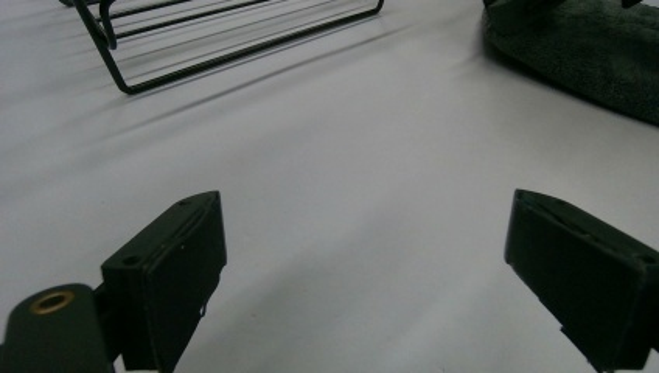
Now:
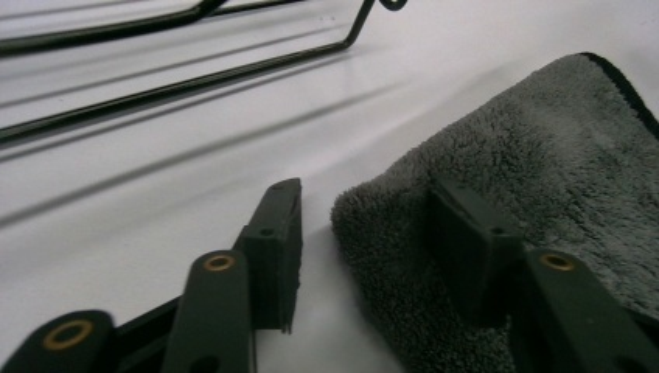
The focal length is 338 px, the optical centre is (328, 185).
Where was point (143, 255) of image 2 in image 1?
[309, 92]
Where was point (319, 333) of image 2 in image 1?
[400, 115]
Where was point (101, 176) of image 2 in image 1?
[279, 68]
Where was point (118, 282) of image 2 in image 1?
[302, 100]
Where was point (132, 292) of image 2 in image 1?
[309, 104]
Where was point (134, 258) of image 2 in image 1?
[305, 93]
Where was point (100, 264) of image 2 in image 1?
[292, 95]
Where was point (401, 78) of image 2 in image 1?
[412, 22]
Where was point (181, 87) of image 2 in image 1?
[300, 35]
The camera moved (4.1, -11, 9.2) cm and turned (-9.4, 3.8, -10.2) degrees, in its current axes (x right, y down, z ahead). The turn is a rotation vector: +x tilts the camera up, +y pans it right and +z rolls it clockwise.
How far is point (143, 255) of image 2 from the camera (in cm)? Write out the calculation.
Same point in image 1: (309, 92)
Lens distortion: small
Corrected for the turn = (309, 92) rotated by (9.4, -3.8, 10.2) degrees = (308, 24)
Parallax in y = 24 - 255 = -231 px
Pixels from centre = 24 - 185 = -161 px
Depth = (focal length · move down - pixels from centre · move ahead) / parallax = (338 · (-11) - (-161) · 9.2) / (-231) = (-3718 - (-1481.2)) / (-231) = -2236.8 / (-231) = 9.7 cm
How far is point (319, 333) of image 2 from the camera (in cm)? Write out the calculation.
Same point in image 1: (400, 115)
Lens distortion: small
Corrected for the turn = (400, 115) rotated by (9.4, -3.8, 10.2) degrees = (396, 69)
Parallax in y = 69 - 333 = -264 px
Pixels from centre = 69 - 185 = -116 px
Depth = (focal length · move down - pixels from centre · move ahead) / parallax = (338 · (-11) - (-116) · 9.2) / (-264) = (-3718 - (-1067.2)) / (-264) = -2650.8 / (-264) = 10.0 cm
